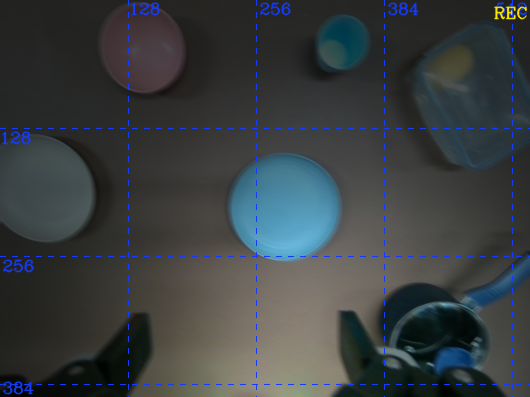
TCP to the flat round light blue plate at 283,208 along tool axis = 0.44 m.
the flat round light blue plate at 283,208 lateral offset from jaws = 0.05 m right.
